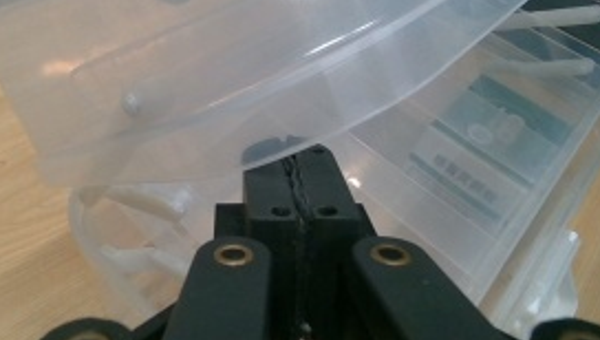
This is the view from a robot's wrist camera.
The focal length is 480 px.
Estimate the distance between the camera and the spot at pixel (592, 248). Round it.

about 16 inches

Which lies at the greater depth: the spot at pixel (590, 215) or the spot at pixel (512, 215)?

the spot at pixel (590, 215)

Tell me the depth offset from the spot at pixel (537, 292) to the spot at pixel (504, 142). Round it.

about 5 inches

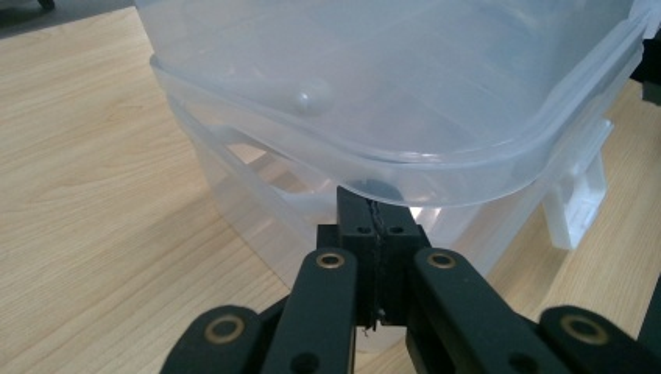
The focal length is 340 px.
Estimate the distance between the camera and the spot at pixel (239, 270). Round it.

about 9 inches

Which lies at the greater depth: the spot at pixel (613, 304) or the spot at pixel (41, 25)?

the spot at pixel (41, 25)

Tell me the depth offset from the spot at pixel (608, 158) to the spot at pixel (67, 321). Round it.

about -5 inches

